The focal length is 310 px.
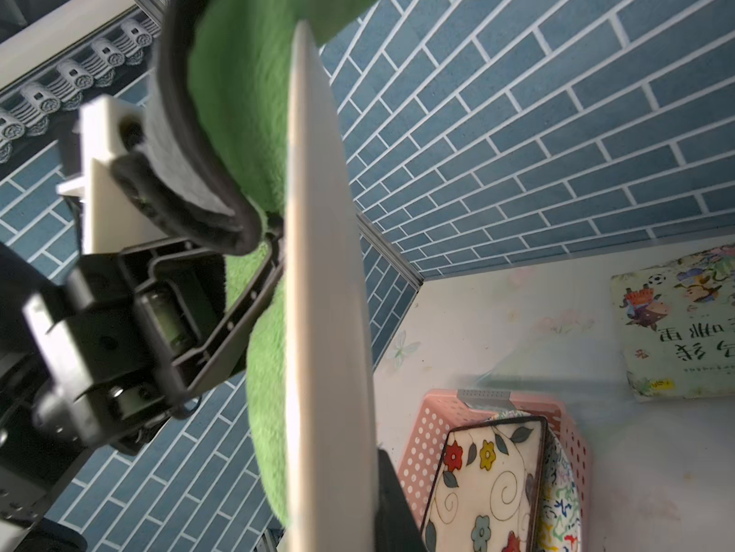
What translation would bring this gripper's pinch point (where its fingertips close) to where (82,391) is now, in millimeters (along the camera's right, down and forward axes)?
(-120, -6, 33)

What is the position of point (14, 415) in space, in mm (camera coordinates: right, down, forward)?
(-200, 73, 160)

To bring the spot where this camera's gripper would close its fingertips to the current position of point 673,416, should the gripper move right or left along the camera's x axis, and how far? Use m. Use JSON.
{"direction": "right", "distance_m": 0.329}

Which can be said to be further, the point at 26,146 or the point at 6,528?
the point at 26,146

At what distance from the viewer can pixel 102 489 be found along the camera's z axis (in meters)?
0.563

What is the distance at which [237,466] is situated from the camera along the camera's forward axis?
69.1 cm

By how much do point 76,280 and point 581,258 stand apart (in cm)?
66.9

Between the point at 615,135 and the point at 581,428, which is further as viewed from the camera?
the point at 615,135

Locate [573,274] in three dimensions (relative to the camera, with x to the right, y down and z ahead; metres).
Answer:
(0.355, -0.001, 0.562)

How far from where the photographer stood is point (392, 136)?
2.045 feet

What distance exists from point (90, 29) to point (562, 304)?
1002 millimetres

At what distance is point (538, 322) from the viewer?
1.794ft

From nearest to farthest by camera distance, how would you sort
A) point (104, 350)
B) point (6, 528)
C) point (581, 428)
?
point (104, 350), point (6, 528), point (581, 428)

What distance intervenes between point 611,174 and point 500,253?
0.264 metres

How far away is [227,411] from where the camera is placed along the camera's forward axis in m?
0.691

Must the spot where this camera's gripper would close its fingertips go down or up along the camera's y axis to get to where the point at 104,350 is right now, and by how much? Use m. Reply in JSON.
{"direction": "up", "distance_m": 0.022}

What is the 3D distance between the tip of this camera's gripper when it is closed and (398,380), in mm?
653

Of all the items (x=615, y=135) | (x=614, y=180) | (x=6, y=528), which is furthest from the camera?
(x=614, y=180)

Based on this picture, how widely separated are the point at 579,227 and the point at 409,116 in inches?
13.68

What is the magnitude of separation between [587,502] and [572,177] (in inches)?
16.27

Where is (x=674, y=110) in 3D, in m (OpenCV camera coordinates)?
(0.356, -0.180, 0.390)

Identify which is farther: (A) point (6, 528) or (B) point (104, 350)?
(A) point (6, 528)

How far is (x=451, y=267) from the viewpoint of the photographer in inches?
33.71

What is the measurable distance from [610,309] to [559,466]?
0.263 m

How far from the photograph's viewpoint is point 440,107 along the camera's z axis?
52.8 centimetres

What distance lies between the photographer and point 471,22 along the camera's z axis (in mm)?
421

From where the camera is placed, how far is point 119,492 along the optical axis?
1.890 ft
